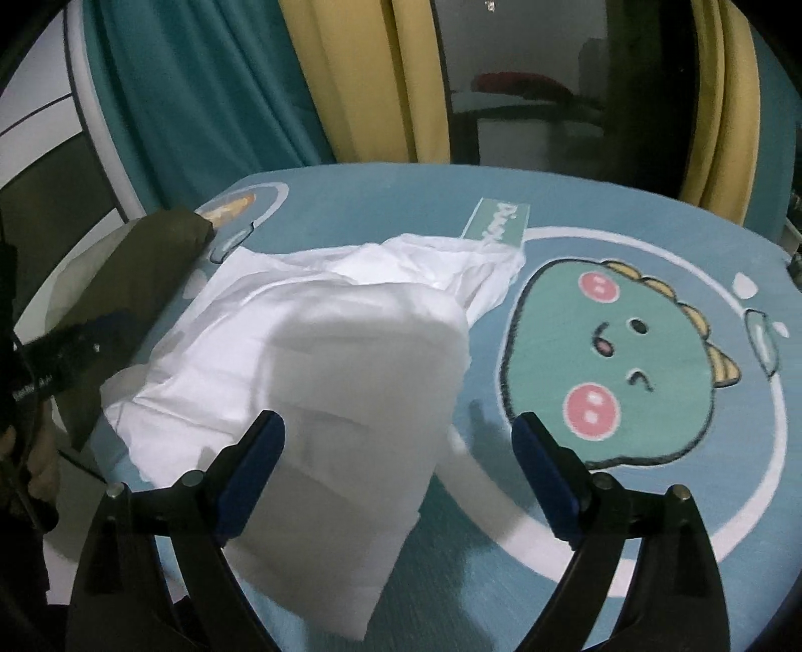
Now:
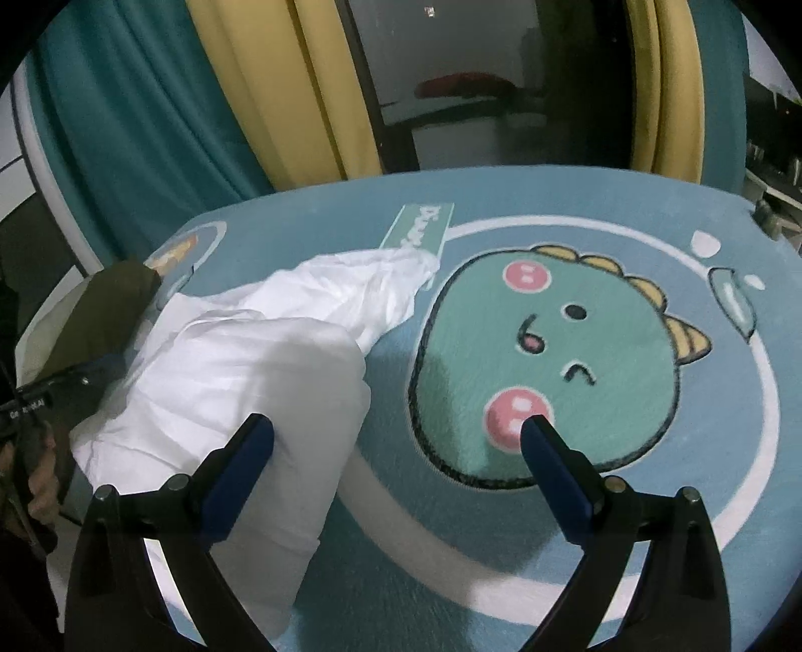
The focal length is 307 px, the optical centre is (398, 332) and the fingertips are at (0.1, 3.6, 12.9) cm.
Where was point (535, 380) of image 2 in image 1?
[606, 380]
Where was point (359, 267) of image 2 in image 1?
[449, 253]
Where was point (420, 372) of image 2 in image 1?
[510, 358]
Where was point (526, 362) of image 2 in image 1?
[598, 363]
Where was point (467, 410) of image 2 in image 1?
[551, 397]
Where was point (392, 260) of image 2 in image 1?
[483, 252]
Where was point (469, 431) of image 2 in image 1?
[552, 416]
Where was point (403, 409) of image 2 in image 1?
[495, 390]
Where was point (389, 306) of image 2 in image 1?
[483, 294]
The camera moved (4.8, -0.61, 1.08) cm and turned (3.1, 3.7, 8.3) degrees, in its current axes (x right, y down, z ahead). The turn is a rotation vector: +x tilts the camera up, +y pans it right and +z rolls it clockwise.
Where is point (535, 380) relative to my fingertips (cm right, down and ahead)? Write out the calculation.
Same point in image 1: (606, 380)
Lens distortion: too large to triangulate
Estimated depth ≈ 15.3 cm
Right of the camera ≈ 7.4 cm
Down from the camera ≈ 2.6 cm
From the fingertips = (right, down, depth) - fingertips = (7.4, 2.6, 15.3) - (0.1, 3.6, 12.9) = (7.3, -1.0, 2.4) cm
Between the fingers? no
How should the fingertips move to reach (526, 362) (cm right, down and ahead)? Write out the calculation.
Same point in image 1: (598, 363)
Lens distortion: too large to triangulate
Estimated depth ≈ 16.2 cm
Right of the camera ≈ 7.2 cm
Down from the camera ≈ 1.7 cm
From the fingertips = (right, down, depth) - fingertips = (7.2, 1.7, 16.2) - (0.1, 3.6, 12.9) = (7.1, -1.9, 3.3) cm
Between the fingers? no
